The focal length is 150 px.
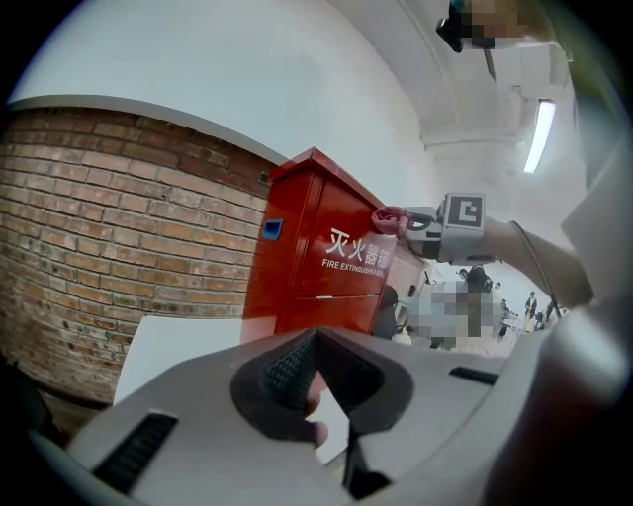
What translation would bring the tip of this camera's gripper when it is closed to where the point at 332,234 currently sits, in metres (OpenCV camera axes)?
(0.021, -0.084, 0.135)

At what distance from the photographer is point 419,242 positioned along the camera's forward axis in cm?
19.3

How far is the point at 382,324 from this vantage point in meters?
0.935

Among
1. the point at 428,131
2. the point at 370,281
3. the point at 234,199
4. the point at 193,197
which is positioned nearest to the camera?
the point at 370,281

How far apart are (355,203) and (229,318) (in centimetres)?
66.7

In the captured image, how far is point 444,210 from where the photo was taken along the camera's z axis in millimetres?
163

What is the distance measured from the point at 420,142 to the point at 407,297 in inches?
89.11

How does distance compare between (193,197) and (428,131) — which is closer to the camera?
(193,197)

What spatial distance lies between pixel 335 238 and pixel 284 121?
50.9 centimetres

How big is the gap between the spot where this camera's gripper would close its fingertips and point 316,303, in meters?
0.144

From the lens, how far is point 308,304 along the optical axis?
23.9 cm

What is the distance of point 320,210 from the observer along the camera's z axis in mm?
222

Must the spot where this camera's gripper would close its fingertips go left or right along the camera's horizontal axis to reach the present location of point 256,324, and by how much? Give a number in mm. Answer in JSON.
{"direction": "left", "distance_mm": 123}

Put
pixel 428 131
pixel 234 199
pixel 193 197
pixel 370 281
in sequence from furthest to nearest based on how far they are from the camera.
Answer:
1. pixel 428 131
2. pixel 234 199
3. pixel 193 197
4. pixel 370 281

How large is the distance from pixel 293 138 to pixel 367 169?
0.485 m

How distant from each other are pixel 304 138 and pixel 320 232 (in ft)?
1.616

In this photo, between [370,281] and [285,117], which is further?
[285,117]

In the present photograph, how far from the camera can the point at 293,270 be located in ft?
0.694

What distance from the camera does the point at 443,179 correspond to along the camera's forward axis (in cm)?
205.8

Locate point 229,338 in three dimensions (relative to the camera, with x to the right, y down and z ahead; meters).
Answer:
(-0.315, 0.316, 0.467)

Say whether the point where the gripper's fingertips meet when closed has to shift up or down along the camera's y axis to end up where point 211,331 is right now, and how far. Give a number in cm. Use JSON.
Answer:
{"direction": "down", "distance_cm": 24.2}

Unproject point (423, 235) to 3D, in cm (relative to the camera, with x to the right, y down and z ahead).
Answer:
(15.6, -2.5, 18.6)

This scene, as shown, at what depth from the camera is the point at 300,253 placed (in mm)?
214

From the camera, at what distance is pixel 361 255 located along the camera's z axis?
303 millimetres

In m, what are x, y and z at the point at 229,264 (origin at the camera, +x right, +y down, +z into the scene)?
(-0.339, 0.044, 0.550)

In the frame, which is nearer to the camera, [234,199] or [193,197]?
[193,197]

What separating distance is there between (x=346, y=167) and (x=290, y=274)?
663 millimetres
